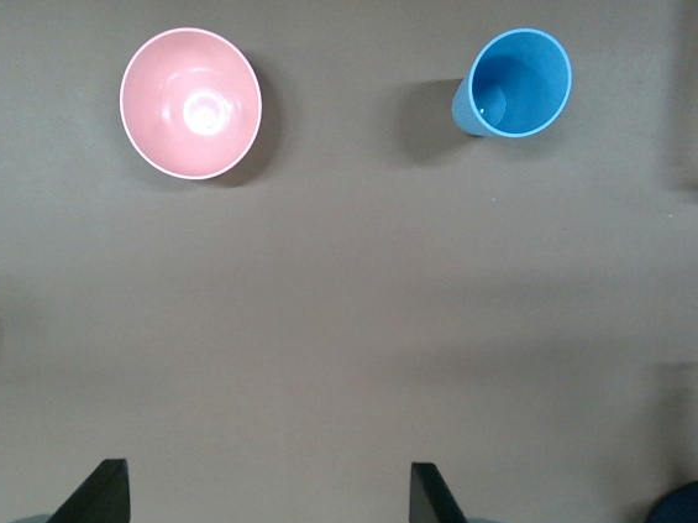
**Which way and how far, horizontally and vertically, to line the fingers up with the bowl at pixel [192, 93]?**
10.4 cm to the left, 23.3 cm up.

**How much further along its pointing direction must the tool tip go to reach the level of the bowl at pixel [192, 93]?**
36.0 cm.

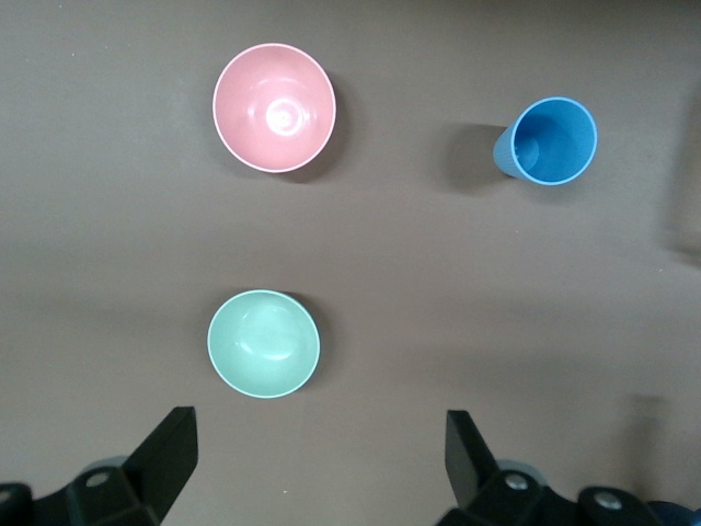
**Which way and how far, horizontally and vertically, to line the fingers up with the bowl at pixel [274, 106]?**
8.1 cm to the left, 20.8 cm up.

**How much further along its pointing direction must the tool tip go to reach the level of the bowl at pixel [274, 106]?**
37.3 cm.

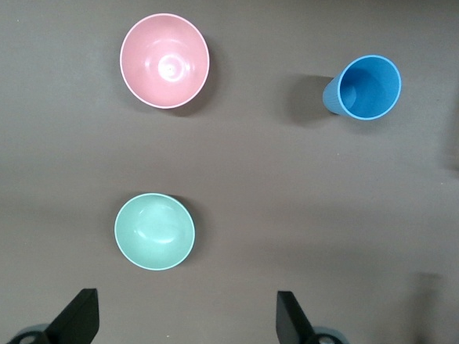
**How much further along its pointing direction must the tool tip go to reach the level of the green bowl at pixel [153, 225]?**
38.9 cm.

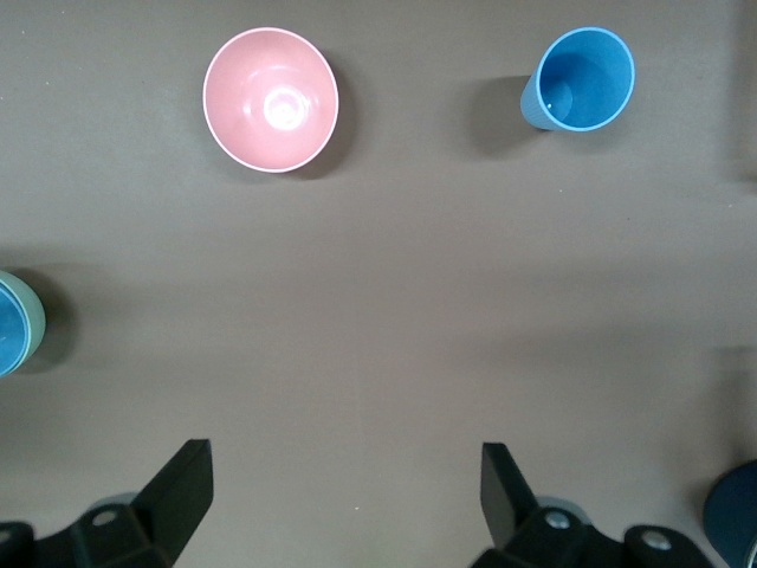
**How much further along its pointing direction must the tool tip go to reach the level of the bowl at pixel [269, 89]?**
36.0 cm.

